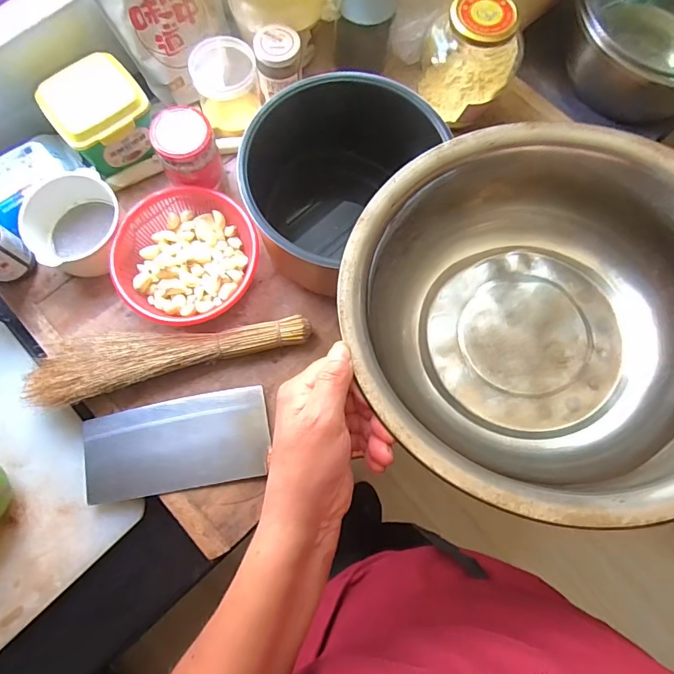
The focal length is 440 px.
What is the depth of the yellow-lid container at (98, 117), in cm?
56.7
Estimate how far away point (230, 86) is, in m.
0.56
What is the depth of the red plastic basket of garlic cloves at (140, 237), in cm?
56.1
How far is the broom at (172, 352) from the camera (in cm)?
54.1
